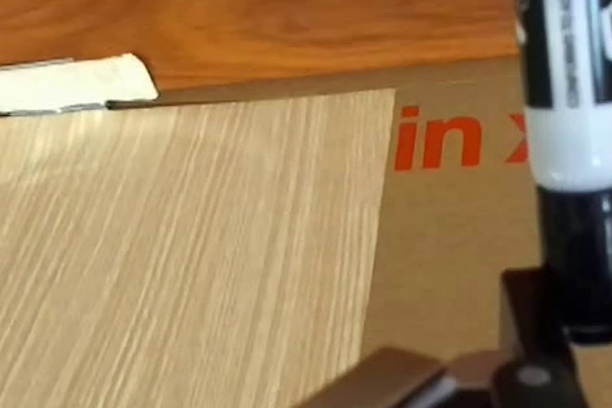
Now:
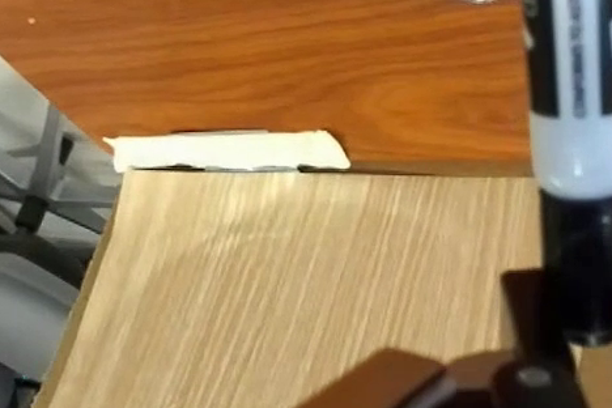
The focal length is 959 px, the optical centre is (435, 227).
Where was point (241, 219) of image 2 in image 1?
[48, 156]
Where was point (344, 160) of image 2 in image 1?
[151, 89]
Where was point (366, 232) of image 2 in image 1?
[174, 155]
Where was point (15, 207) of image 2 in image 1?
out of view
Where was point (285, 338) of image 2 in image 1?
[91, 253]
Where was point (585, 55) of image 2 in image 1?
moved
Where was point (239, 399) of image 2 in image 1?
[43, 313]
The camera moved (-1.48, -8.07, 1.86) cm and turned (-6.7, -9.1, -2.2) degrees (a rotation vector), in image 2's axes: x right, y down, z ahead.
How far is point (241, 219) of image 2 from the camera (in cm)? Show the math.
In image 1: (48, 156)
Lens distortion: small
Corrected for the turn = (48, 156) rotated by (6.7, 9.1, 2.2) degrees = (216, 36)
Parallax in y = 36 - 219 = -183 px
Pixels from centre = 36 - 227 = -191 px
Depth = (focal length * move down - pixels from centre * move ahead) / parallax = (959 * (-8.07) - (-191) * 1.86) / (-183) = (-7739.13 - (-355.26)) / (-183) = -7383.87 / (-183) = 40.3 cm
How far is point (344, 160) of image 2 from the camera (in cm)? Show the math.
In image 1: (151, 89)
Lens distortion: small
Corrected for the turn = (151, 89) rotated by (6.7, 9.1, 2.2) degrees = (313, -29)
Parallax in y = -29 - 160 = -189 px
Pixels from centre = -29 - 227 = -256 px
Depth = (focal length * move down - pixels from centre * move ahead) / parallax = (959 * (-8.07) - (-256) * 1.86) / (-189) = (-7739.13 - (-476.16)) / (-189) = -7262.97 / (-189) = 38.4 cm
